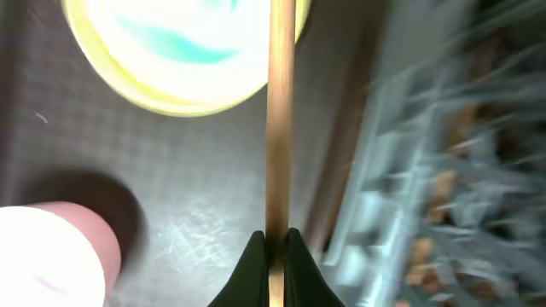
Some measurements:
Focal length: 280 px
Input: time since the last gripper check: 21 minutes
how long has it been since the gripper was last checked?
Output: it's been 21 minutes.
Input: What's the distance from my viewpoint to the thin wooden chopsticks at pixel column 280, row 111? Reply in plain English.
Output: The camera is separated from the thin wooden chopsticks at pixel column 280, row 111 by 8.4 cm.
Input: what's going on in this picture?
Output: a black gripper is at the end of a thin wooden stick over a dark surface, with a yellow-rimmed plate, something pink and a blurry grey object around it.
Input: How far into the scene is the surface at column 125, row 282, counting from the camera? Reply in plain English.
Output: In camera coordinates, the surface at column 125, row 282 has a depth of 25.9 cm.
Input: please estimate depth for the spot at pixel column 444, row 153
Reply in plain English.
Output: The spot at pixel column 444, row 153 is at a depth of 22.8 cm.
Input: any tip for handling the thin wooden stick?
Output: grip gently, don't snap it
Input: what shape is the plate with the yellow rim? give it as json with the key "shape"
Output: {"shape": "round"}
